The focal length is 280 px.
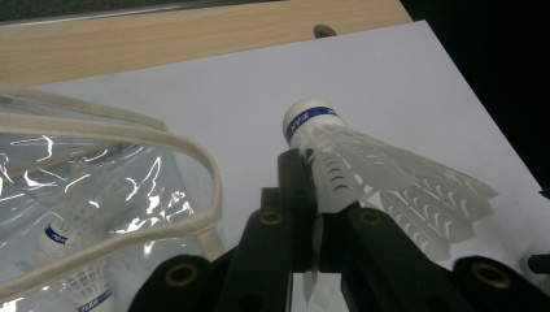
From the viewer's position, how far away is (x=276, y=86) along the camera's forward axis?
0.40m

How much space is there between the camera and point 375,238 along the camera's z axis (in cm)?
6.5

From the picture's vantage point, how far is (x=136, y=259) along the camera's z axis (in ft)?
0.89

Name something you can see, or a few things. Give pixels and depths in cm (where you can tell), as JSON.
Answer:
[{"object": "bag", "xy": [97, 176], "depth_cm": 28.6}, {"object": "white shuttlecock", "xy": [337, 152]}]

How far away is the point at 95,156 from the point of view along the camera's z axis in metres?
0.29

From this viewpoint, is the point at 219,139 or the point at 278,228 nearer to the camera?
the point at 278,228

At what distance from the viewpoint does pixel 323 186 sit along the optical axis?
0.09 m

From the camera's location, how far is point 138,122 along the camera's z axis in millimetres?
283

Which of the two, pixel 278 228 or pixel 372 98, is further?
pixel 372 98

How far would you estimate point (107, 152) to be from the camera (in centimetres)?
29.4

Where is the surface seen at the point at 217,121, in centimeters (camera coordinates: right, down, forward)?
(-7.3, -4.4, 35.4)

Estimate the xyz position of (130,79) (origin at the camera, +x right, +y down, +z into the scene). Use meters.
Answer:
(-0.173, -0.091, 0.335)

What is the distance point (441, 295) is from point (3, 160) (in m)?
0.36

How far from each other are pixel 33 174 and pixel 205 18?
0.998ft

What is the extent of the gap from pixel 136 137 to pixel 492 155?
1.914 feet

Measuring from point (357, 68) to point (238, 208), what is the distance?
31.1cm

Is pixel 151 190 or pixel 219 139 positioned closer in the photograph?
pixel 151 190

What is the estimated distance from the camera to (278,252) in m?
0.06
